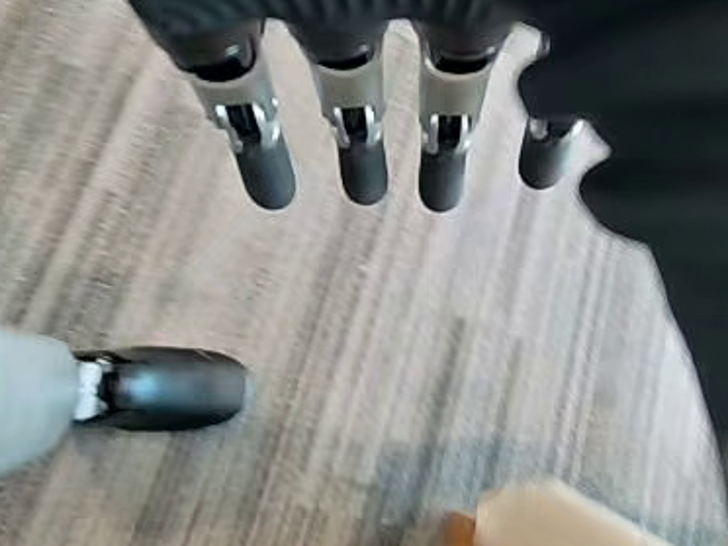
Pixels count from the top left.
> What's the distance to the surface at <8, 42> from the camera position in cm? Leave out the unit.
51.3
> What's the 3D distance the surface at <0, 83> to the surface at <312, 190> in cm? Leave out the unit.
27.3
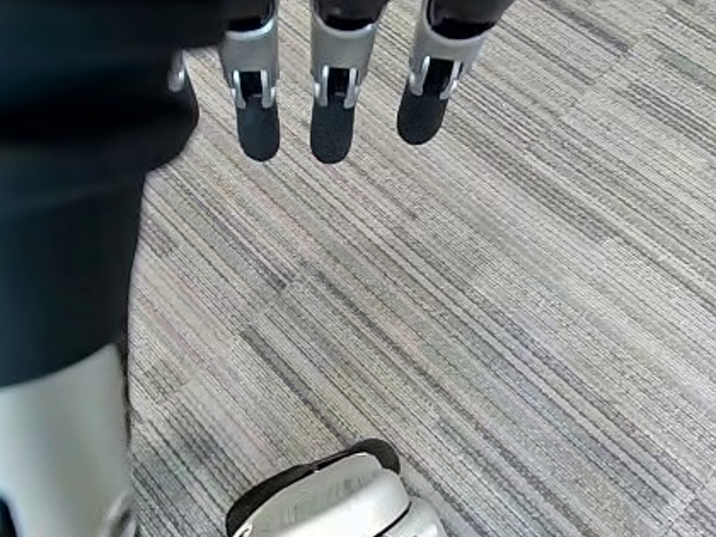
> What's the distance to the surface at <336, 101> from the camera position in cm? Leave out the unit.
17.0
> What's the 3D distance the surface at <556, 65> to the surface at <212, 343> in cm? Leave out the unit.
55.1
